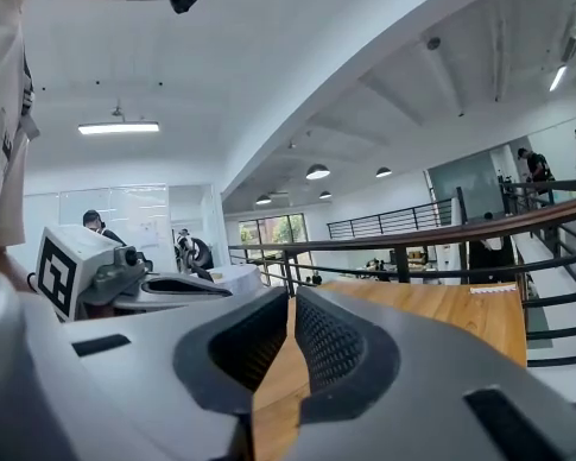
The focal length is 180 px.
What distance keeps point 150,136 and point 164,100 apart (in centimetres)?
94.4

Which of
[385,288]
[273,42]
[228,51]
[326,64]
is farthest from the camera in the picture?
[228,51]

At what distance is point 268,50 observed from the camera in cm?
162.0

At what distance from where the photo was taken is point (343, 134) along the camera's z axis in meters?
4.67

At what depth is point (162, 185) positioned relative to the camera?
124.97 inches

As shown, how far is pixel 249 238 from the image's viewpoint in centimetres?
740.1

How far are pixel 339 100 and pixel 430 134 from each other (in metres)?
3.85

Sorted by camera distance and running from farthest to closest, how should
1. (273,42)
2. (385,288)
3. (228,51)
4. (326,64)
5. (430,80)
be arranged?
1. (430,80)
2. (228,51)
3. (273,42)
4. (326,64)
5. (385,288)

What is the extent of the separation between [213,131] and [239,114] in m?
1.47

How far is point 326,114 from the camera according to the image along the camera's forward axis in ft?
12.25

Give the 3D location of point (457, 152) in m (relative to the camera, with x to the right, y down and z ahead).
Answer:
(5.395, -2.288, 3.962)

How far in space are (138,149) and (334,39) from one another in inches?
162.45

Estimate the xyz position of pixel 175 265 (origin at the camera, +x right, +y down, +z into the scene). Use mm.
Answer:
(-2197, 731, 3235)

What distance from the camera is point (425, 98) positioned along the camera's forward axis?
3140mm

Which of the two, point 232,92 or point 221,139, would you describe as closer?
point 232,92

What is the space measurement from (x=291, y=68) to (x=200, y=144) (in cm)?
305.4

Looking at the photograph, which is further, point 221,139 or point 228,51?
point 221,139

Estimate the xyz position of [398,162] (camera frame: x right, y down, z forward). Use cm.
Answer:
(410.8, -244.7, 563.9)

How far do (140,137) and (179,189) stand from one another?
1421mm

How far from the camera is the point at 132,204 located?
2895 mm

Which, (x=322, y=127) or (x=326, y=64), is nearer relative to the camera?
(x=326, y=64)

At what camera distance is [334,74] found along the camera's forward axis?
3.226 feet

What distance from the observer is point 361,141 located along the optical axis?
5.25m
